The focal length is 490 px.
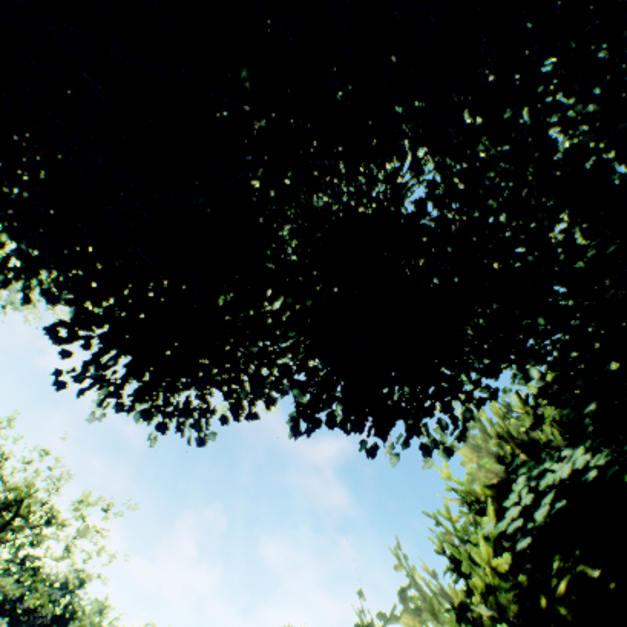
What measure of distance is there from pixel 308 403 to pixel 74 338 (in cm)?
373

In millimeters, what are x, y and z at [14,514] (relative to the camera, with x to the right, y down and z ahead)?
(-27275, 19020, 46405)

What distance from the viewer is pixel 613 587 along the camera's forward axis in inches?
261

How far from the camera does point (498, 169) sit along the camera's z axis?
648cm

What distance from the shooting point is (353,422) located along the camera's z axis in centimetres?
770

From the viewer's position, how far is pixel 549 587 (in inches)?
270

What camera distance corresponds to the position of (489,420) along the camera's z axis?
10.4 metres

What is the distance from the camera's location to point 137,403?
8544 mm

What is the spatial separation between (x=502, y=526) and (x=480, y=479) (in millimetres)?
3296

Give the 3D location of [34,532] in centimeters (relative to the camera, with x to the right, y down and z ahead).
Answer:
(-2535, 2060, 4576)

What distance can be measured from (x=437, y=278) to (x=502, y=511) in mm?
5735

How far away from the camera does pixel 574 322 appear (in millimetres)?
9862

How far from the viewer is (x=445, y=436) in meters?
7.89

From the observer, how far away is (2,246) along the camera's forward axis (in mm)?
11070

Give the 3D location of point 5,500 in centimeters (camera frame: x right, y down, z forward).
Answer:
(-2705, 1709, 4492)
